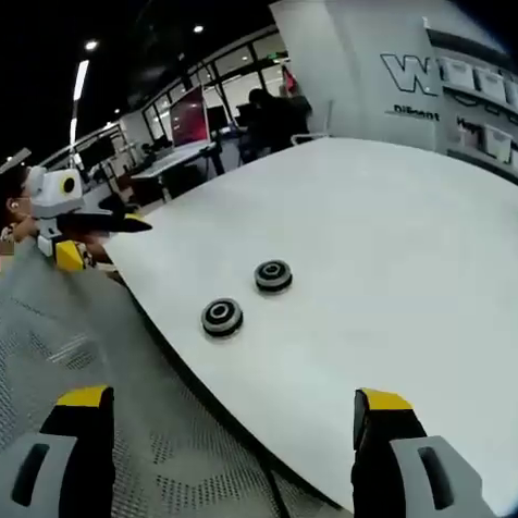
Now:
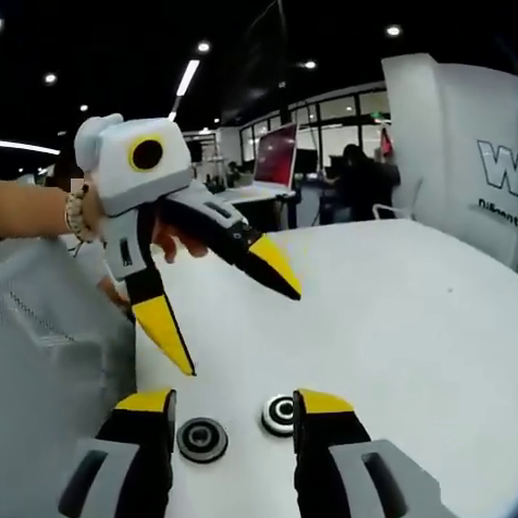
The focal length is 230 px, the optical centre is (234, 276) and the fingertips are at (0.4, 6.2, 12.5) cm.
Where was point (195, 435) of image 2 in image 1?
[215, 312]
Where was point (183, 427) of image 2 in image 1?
[203, 312]
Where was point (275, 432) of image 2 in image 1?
[270, 288]
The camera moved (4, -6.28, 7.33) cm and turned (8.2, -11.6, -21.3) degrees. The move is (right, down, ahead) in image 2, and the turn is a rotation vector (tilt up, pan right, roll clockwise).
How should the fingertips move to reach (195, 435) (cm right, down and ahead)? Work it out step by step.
Match in image 1: (215, 312)
Lens distortion: too large to triangulate
Depth by eye ≈ 15.5 cm
Right of the camera ≈ -3.2 cm
Down from the camera ≈ 13.1 cm
Offset = (right, down, depth) − fingertips = (-3.2, 13.1, 15.5) − (0.4, 6.2, 12.5) = (-3.6, 6.9, 3.0) cm
Between the fingers? no
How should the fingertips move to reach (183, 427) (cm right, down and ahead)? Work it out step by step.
Match in image 1: (203, 312)
Lens distortion: too large to triangulate
Depth by eye ≈ 16.4 cm
Right of the camera ≈ -4.4 cm
Down from the camera ≈ 13.0 cm
Offset = (right, down, depth) − fingertips = (-4.4, 13.0, 16.4) − (0.4, 6.2, 12.5) = (-4.8, 6.8, 3.9) cm
Between the fingers? no
